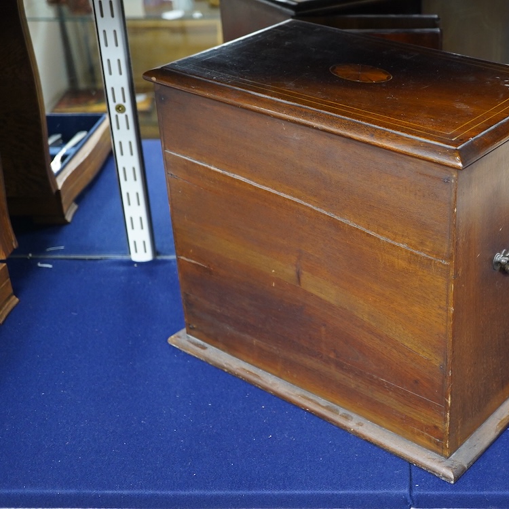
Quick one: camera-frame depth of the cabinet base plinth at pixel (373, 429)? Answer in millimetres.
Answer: 1358 mm.
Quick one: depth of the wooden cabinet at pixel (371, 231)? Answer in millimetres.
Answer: 1251 mm.
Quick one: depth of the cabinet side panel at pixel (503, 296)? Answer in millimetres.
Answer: 1323 mm.
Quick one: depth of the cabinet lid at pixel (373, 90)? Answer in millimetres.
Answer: 1294 mm.
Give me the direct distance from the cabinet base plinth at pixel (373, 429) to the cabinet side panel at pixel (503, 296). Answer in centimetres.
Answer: 19.8 cm.
